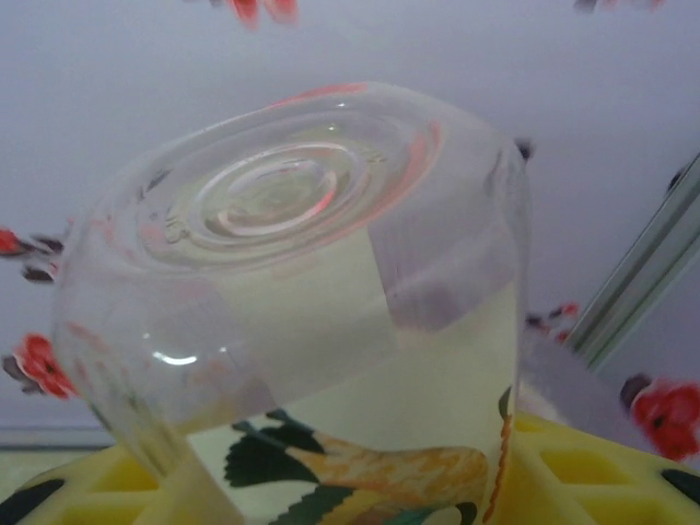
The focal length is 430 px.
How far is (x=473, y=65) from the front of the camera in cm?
28.8

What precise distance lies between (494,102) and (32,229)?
386 mm

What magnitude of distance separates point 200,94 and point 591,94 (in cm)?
27.8

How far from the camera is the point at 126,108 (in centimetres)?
29.6

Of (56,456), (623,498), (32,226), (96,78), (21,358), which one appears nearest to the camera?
(623,498)

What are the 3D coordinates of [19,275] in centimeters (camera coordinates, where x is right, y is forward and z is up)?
(-30.6, 38.6, -1.1)

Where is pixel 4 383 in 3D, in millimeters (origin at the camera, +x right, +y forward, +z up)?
(-401, 485, -138)

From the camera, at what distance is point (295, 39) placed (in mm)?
273

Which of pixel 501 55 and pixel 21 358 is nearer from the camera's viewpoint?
pixel 501 55

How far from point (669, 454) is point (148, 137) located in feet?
1.724

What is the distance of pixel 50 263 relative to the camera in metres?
0.379

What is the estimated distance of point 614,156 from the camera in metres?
0.339

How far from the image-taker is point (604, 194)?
1.188 ft

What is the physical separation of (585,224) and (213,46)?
0.336 m

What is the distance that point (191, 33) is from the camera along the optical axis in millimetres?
267

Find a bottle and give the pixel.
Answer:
[317, 284]

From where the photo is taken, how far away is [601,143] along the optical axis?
13.02 inches

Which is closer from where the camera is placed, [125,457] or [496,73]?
[125,457]
